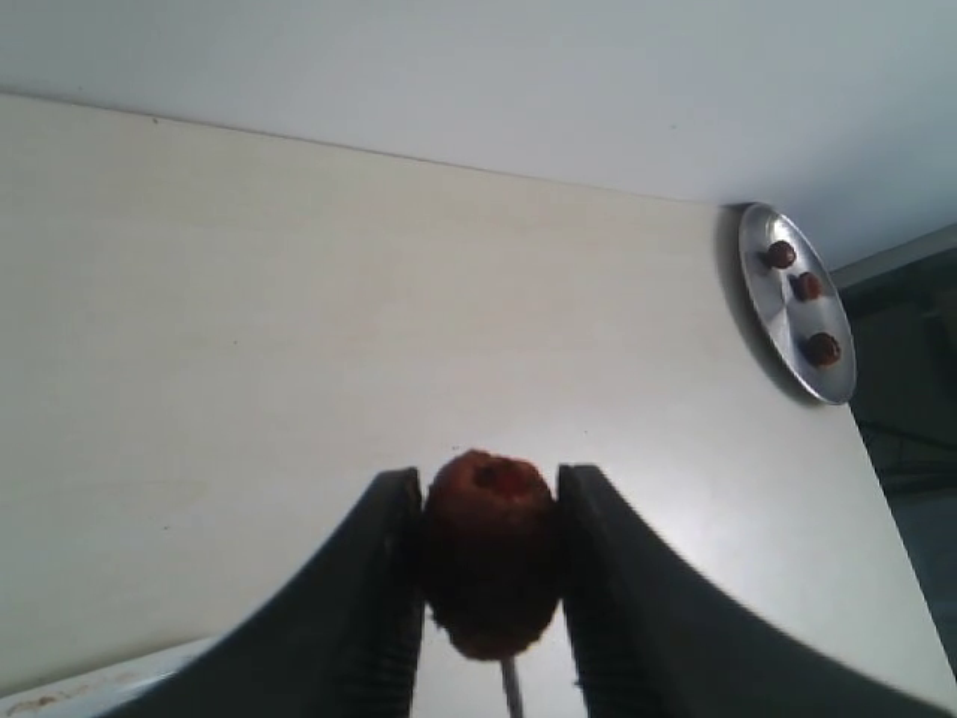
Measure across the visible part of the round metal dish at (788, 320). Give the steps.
Physical size ~ 20.4 cm
Edge pixels: (752, 204), (841, 403)
Size in the image = sqrt((841 - 752)**2 + (403 - 204)**2) = 218 px
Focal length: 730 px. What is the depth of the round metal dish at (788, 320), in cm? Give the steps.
Depth = focal length * physical size / size in the image = 730 * 20.4 / 218 = 68.3 cm
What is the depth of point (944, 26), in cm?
46.1
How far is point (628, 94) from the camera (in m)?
0.423
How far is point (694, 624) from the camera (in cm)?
7.2
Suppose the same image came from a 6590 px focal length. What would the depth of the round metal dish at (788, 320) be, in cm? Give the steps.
Depth = focal length * physical size / size in the image = 6590 * 20.4 / 218 = 616.7 cm
